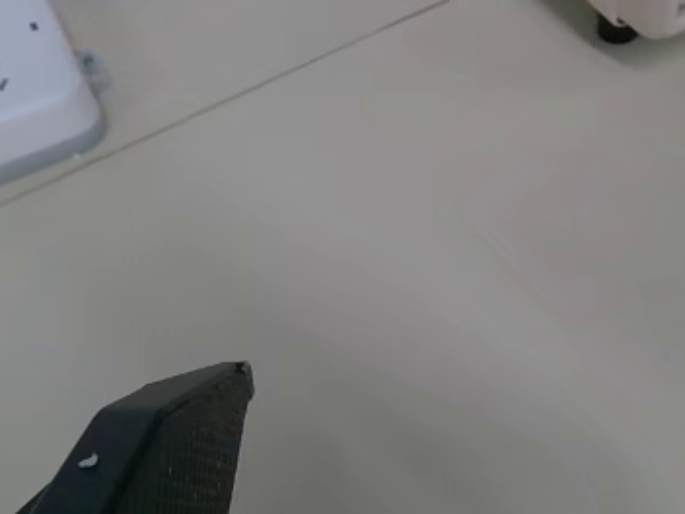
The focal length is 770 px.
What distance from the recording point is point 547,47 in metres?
0.30

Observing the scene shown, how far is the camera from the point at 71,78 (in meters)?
0.29

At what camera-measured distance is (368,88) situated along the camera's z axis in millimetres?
297

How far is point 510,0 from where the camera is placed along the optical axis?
31.7 centimetres

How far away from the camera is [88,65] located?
0.32m

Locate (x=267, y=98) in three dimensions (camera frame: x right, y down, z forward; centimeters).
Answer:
(-2.7, -5.9, 30.1)

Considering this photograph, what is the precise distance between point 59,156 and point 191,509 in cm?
23.9

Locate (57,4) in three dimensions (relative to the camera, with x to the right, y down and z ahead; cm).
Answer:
(-12.0, -10.7, 35.0)

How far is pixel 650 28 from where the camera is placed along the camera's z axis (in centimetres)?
27.4

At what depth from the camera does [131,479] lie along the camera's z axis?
0.07m

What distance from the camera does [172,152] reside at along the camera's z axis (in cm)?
29.1

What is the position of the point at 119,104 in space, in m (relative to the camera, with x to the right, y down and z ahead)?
(-0.084, -0.058, 0.309)

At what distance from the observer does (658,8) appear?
266mm
